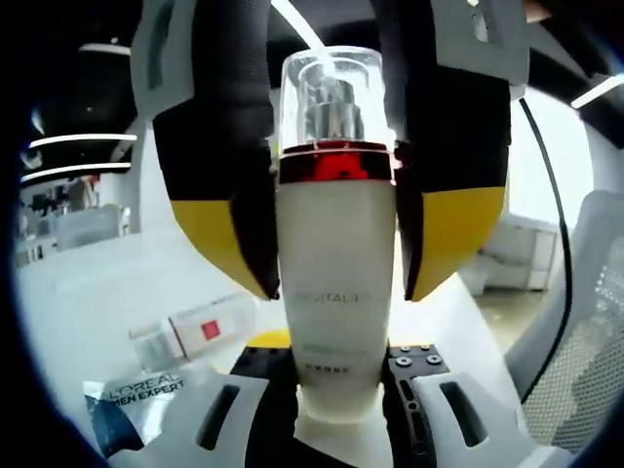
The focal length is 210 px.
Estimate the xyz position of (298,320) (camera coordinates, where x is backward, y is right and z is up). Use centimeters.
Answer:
(-6.5, -1.1, -2.6)

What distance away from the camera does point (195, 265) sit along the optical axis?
323 millimetres

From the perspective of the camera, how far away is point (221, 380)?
0.172ft

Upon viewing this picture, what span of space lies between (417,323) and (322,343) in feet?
0.506

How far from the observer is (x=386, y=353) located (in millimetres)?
80

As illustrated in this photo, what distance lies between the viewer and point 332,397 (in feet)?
0.226

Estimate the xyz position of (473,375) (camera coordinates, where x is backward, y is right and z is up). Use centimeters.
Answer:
(-9.9, 10.2, -9.7)

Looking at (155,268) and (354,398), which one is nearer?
(354,398)

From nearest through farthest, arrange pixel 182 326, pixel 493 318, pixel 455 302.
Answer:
pixel 182 326 < pixel 455 302 < pixel 493 318

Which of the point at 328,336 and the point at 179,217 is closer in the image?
the point at 179,217

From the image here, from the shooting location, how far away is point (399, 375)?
62mm

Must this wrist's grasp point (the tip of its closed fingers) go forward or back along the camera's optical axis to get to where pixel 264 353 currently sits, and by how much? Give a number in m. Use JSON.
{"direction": "back", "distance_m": 0.049}

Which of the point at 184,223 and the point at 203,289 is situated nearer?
the point at 184,223

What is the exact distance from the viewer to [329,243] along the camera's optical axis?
5.5 cm

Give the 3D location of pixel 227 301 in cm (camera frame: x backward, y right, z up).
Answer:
(-15.6, -8.9, -5.2)

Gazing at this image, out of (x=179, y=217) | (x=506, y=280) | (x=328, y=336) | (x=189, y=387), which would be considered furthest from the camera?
(x=506, y=280)

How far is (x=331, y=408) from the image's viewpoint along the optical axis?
0.230ft

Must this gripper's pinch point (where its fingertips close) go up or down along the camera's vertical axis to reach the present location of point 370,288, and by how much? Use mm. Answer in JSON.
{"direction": "up", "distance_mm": 37}

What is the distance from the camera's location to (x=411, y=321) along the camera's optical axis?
0.604 feet

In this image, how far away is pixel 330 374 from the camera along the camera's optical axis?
0.218 feet

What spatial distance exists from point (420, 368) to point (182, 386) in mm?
140

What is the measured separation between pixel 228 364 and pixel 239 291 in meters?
0.136

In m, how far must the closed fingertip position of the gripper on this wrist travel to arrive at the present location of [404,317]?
0.107

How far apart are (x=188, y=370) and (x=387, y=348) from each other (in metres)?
0.135

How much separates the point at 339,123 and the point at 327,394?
101 millimetres

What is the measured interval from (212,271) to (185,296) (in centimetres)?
9.8

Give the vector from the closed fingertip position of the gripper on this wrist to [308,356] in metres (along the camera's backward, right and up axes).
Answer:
(0.057, -0.006, 0.008)
